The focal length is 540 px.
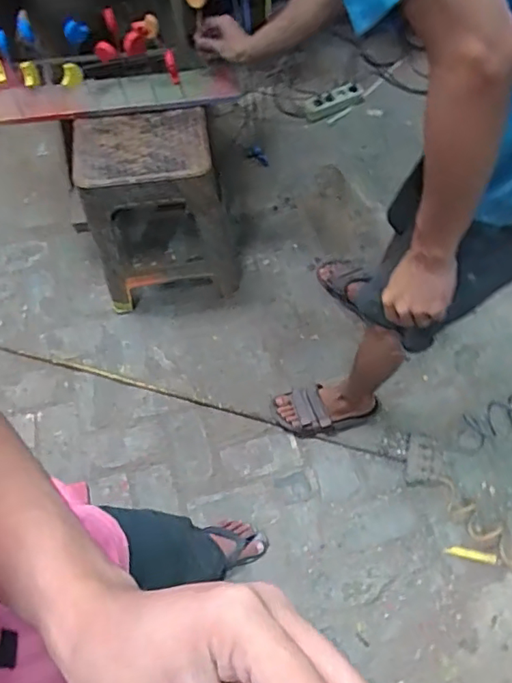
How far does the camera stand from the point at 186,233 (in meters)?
1.656

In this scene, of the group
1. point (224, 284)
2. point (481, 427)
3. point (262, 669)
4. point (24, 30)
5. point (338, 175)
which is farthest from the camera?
point (338, 175)

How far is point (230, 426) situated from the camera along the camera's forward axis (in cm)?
138.9

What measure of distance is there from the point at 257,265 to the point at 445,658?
111.0 cm

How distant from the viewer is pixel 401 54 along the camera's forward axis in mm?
1884

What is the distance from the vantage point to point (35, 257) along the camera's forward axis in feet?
5.262

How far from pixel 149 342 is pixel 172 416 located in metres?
0.226

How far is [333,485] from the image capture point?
4.338 ft

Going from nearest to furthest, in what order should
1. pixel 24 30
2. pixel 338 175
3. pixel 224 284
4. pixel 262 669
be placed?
pixel 262 669
pixel 24 30
pixel 224 284
pixel 338 175

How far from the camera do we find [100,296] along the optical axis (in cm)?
156.4

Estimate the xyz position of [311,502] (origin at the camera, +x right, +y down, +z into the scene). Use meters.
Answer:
(0.137, 0.395, 1.317)

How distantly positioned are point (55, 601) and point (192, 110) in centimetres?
117.8

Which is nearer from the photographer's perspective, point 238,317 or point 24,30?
point 24,30

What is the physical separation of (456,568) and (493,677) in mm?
225

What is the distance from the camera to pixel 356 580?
1251mm

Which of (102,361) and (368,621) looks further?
(102,361)

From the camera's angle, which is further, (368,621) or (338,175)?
(338,175)

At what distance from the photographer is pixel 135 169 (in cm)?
112.5

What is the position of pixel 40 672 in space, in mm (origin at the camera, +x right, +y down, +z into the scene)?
(-171, 263, 426)

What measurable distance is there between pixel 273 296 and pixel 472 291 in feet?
2.589

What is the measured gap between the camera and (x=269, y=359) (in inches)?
57.69

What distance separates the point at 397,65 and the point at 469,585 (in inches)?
65.57

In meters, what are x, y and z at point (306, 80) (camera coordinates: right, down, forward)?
(0.172, -0.894, 1.834)
